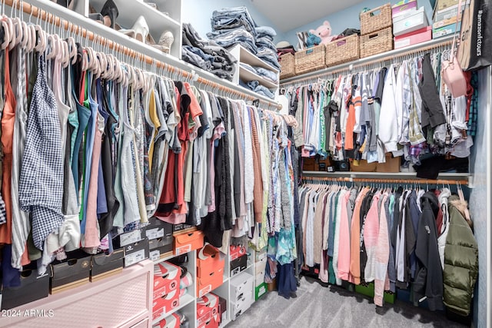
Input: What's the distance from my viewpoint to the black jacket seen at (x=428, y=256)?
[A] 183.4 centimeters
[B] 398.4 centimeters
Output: A
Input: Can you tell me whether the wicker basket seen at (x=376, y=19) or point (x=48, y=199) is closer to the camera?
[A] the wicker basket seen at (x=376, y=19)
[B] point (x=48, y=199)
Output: B
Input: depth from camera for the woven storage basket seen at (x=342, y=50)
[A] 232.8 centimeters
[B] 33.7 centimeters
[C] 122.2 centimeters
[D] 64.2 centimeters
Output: A
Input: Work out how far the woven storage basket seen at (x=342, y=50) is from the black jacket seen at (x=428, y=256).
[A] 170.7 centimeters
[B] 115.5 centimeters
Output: A
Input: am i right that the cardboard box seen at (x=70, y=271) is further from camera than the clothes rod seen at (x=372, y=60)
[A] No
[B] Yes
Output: A
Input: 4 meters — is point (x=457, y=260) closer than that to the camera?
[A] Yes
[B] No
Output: A
